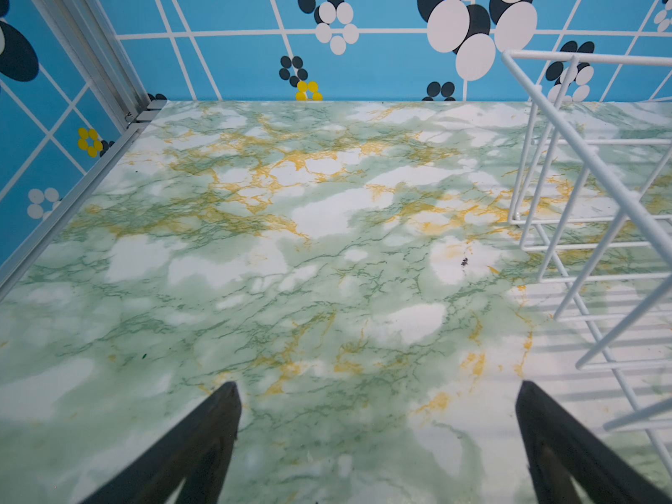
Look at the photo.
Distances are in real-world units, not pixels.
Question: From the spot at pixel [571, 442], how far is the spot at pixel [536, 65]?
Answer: Roughly 474 millimetres.

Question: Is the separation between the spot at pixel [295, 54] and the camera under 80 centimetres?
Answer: Yes.

